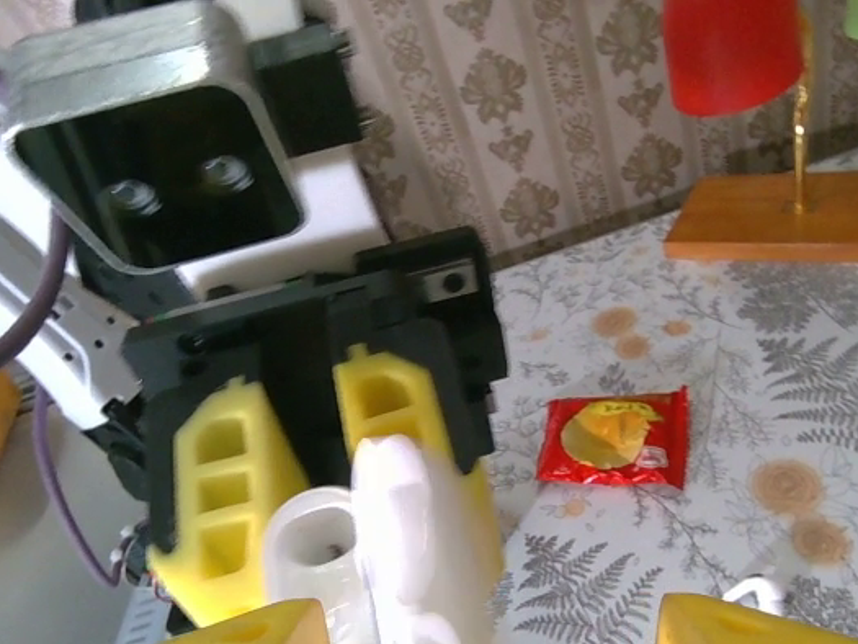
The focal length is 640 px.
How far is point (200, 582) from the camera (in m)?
0.118
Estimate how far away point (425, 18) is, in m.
0.594
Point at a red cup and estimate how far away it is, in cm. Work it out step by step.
Location: (734, 51)
Edge pixels: (665, 55), (801, 55)
Size in the image = 801 - 665 = 136 px
True size: about 8.2 cm
Depth = focal length * true size / size in the image = 640 * 8.2 / 136 = 38.6 cm
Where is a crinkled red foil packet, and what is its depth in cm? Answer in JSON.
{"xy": [616, 438], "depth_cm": 43.4}
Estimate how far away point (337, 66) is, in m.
0.121
